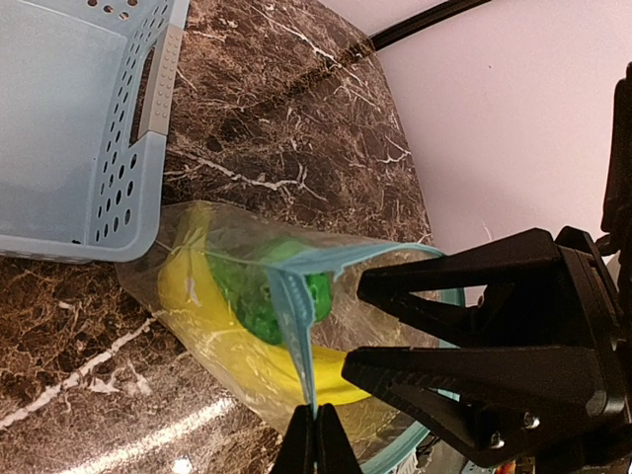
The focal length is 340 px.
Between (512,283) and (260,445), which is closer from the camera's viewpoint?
(512,283)

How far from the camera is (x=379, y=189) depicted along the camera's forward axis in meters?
0.52

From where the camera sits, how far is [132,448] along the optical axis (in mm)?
173

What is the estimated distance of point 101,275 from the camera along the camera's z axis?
18.9 centimetres

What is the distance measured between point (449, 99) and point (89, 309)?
769 millimetres

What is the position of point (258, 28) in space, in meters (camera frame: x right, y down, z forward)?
(-0.062, -0.264, 0.367)

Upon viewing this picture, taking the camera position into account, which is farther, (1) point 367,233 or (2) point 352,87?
(2) point 352,87

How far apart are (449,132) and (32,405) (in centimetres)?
80.7

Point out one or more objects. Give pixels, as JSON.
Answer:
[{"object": "yellow plastic banana", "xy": [193, 296]}]

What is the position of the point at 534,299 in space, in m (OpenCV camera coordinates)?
(0.091, 0.025, 0.114)

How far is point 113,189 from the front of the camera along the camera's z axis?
0.17 meters

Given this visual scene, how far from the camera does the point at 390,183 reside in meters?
0.56

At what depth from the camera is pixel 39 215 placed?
0.16m

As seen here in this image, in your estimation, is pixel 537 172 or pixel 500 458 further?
pixel 537 172

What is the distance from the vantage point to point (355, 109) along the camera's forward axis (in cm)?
51.9

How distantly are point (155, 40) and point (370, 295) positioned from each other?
7.73 inches

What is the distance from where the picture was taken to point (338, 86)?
0.49m

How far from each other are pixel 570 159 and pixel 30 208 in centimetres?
81.0
